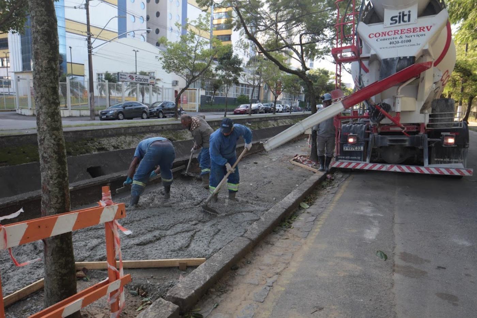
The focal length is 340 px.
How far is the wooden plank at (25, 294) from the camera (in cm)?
283.2
